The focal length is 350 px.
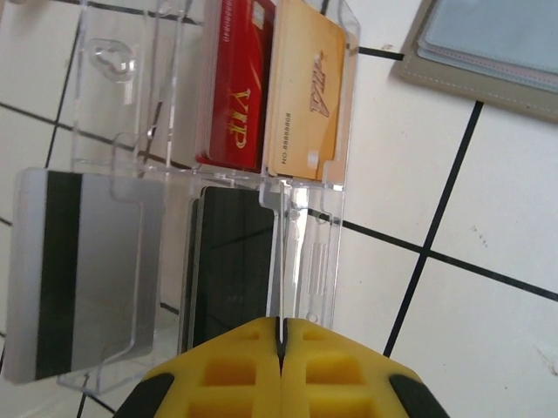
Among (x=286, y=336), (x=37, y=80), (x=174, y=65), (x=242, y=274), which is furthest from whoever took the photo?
(x=37, y=80)

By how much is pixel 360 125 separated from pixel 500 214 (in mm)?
87

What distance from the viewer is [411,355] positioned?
0.191m

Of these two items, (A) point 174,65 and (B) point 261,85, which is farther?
(A) point 174,65

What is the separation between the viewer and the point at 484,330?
0.585 feet

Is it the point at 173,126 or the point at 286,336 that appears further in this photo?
the point at 173,126

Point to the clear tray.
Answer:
[113,70]

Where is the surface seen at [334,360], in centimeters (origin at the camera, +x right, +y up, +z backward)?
(1.2, -3.1, -7.0)

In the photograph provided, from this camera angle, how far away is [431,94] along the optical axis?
0.187m

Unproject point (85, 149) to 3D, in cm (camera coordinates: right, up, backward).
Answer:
(-15.4, 5.0, -27.5)

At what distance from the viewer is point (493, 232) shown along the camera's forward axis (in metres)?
0.177

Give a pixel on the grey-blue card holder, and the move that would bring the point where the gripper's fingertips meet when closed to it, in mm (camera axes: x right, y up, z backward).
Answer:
(488, 52), offset (102, 112, -74)

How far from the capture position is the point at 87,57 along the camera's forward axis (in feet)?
0.899

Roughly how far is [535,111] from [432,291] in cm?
10.2

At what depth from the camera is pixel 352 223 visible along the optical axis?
0.202m

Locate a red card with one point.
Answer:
(234, 88)

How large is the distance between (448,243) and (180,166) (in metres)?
0.177

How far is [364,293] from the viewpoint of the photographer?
200 mm

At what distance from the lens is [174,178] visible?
0.792 feet

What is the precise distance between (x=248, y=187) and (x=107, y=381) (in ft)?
0.695

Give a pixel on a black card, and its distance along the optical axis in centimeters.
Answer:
[229, 261], 16.2 centimeters

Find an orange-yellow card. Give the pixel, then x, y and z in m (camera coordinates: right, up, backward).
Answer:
(305, 96), at (0.015, 0.059, -0.178)
